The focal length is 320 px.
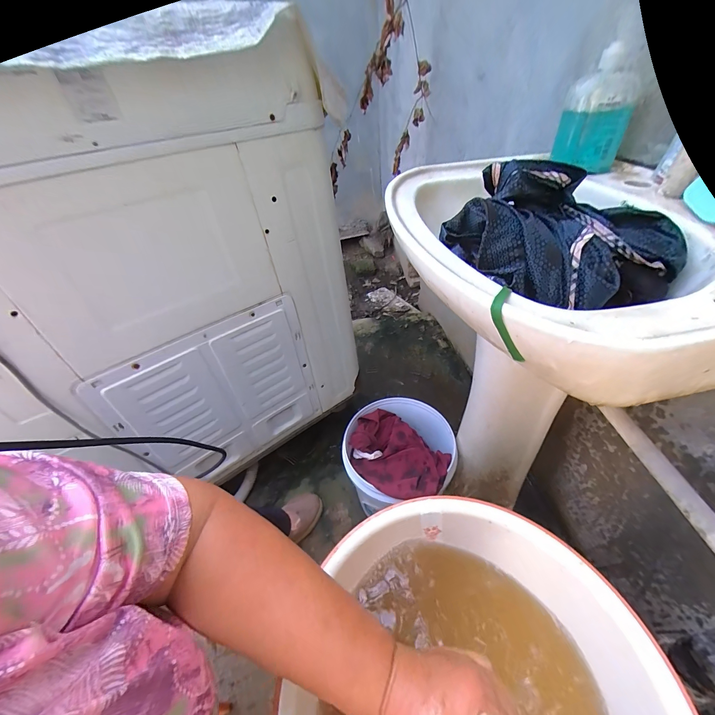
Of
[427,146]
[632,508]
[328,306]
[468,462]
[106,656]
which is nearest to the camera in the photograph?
[106,656]

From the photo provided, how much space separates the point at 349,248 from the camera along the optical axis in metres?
2.10

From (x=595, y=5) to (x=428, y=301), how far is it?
47.41 inches

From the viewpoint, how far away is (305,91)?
0.52m

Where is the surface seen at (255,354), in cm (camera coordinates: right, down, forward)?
(-23.1, -0.8, 71.7)

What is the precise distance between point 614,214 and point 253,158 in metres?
0.55

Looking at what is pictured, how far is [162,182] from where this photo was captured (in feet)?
1.56

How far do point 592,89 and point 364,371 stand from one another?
3.264ft

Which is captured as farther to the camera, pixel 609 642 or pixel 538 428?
pixel 538 428

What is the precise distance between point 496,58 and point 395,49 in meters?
0.69

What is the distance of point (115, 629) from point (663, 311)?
1.376ft

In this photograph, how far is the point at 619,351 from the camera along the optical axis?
0.21m

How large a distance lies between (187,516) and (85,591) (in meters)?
0.07

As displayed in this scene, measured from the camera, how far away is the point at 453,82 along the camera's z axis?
90.8cm

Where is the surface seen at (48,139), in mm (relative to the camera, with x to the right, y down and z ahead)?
(-395, -279, 403)

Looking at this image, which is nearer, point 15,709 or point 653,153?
point 15,709

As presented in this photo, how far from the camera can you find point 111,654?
0.566 ft

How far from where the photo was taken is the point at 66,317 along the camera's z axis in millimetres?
539

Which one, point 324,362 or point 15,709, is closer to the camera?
point 15,709

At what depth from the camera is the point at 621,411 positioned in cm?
45.8

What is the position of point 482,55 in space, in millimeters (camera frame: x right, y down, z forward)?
(303, -734, 767)

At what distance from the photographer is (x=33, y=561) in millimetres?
163

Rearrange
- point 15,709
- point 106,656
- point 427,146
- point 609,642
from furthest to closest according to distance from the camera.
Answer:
point 427,146, point 609,642, point 106,656, point 15,709
